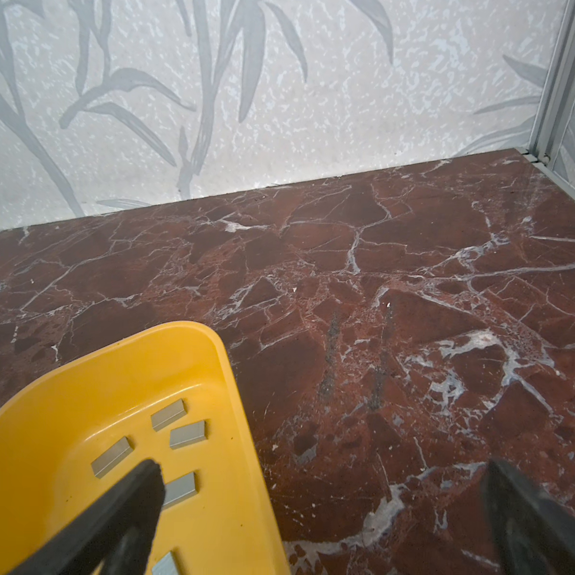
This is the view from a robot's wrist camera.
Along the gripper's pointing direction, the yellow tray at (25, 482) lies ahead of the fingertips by 8.2 cm.
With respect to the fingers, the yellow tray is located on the left.
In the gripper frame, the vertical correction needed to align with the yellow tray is 12.2 cm down.
